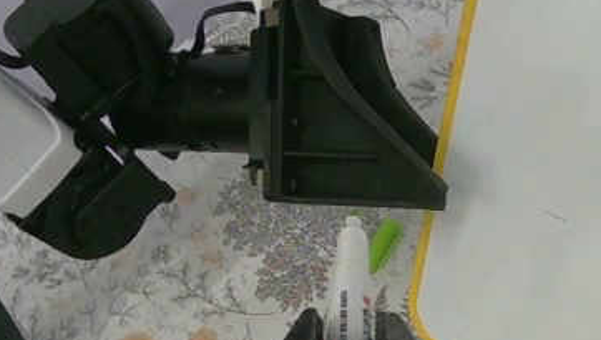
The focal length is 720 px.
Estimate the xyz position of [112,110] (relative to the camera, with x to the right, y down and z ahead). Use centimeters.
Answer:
(-10.0, -3.1, 39.9)

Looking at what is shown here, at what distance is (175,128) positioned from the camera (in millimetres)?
407

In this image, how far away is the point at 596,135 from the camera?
300mm

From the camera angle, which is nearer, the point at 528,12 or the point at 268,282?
the point at 528,12

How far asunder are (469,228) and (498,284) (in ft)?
0.106

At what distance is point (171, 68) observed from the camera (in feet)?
1.321

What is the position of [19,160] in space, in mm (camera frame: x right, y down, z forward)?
(-138, -4, 369)

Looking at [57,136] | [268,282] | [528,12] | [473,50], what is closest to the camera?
[528,12]

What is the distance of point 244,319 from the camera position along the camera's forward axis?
1.612ft

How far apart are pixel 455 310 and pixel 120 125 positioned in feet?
0.698

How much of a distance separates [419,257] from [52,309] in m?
0.322

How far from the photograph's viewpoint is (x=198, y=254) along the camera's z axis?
1.788 feet

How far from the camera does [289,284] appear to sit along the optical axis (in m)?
0.495

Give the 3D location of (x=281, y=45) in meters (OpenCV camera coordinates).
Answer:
(-0.008, -0.058, 0.347)

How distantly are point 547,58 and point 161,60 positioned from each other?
0.200 meters

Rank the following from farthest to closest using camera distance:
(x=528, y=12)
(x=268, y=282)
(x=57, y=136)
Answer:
(x=268, y=282), (x=57, y=136), (x=528, y=12)

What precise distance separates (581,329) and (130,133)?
0.264 m

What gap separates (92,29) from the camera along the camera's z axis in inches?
14.28

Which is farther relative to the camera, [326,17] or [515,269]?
[326,17]

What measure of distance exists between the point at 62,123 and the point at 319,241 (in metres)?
0.201

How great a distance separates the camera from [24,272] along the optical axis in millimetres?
608

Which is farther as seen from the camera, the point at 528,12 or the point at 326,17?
the point at 326,17

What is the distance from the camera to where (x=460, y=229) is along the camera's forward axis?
14.34 inches
